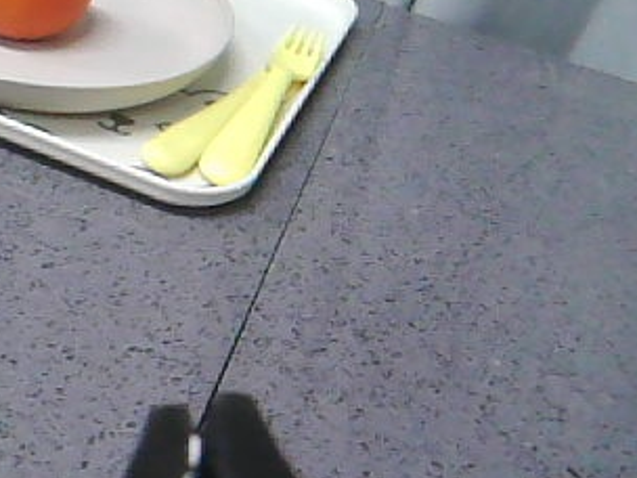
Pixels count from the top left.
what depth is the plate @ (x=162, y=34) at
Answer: 549 mm
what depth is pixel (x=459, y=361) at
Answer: 402 mm
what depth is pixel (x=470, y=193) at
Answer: 507 mm
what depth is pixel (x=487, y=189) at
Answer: 515 mm
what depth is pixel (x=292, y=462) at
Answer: 335 mm
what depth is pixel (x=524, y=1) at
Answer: 686 mm
